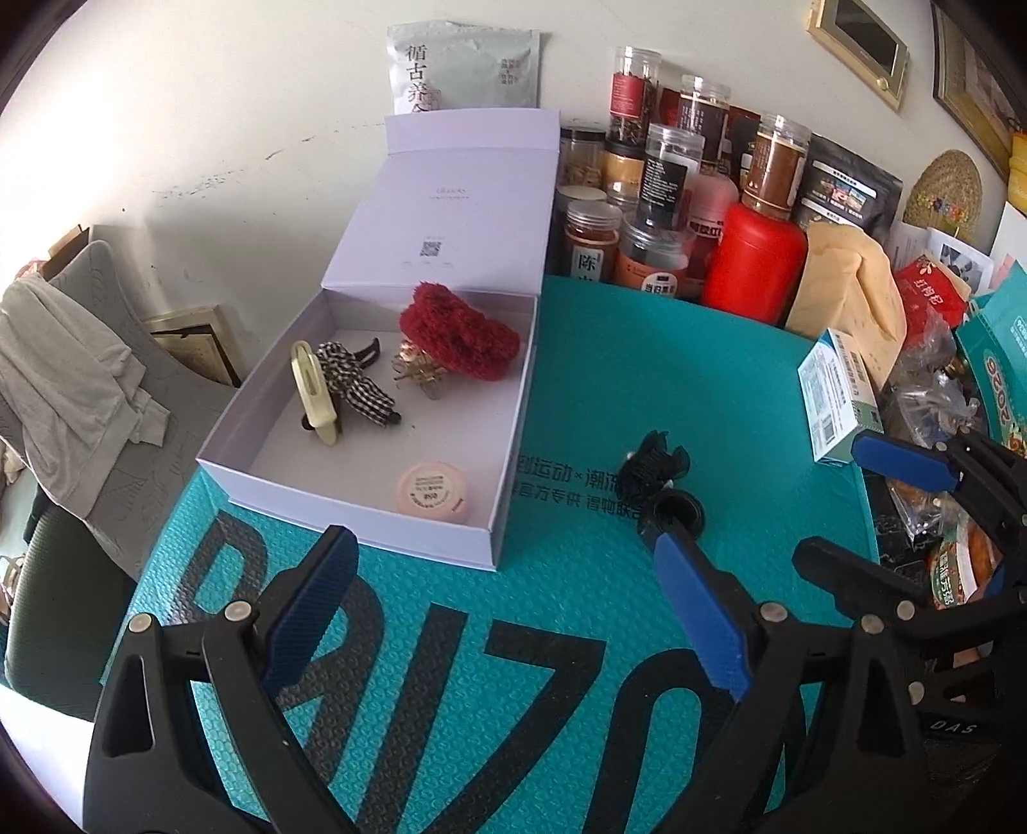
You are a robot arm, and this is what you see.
Jaw opening for the red fuzzy clip? Tell me briefly.
Answer:
Somewhere near 2.0 in.
What is the real-world size of the red fuzzy clip at its longest? Tell me briefly.
Answer:
About 3.7 in, I think.
Which is nearer to us in this shot, the red fuzzy clip or the box at column 457, row 206? Tell me briefly.
Answer:
Should be the red fuzzy clip.
